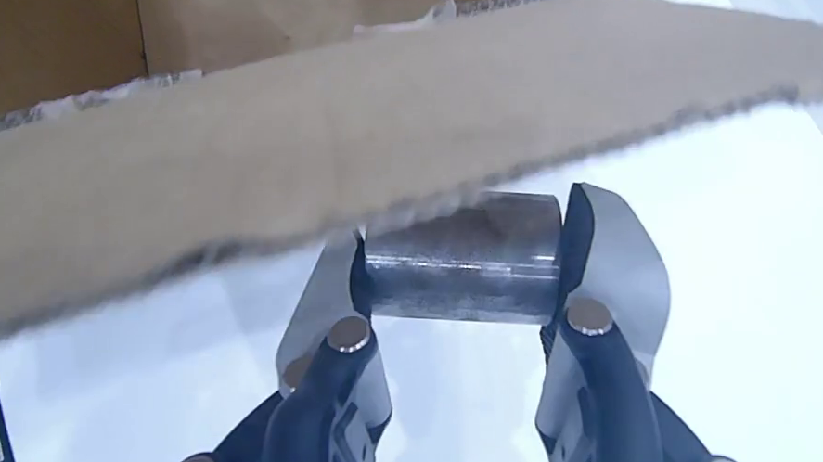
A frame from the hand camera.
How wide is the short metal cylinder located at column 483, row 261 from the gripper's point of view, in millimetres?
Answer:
Approximately 29 millimetres
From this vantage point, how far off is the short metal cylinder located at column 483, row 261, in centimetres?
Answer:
Approximately 11.0 centimetres
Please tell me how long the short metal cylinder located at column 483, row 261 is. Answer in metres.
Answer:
Approximately 0.047 metres
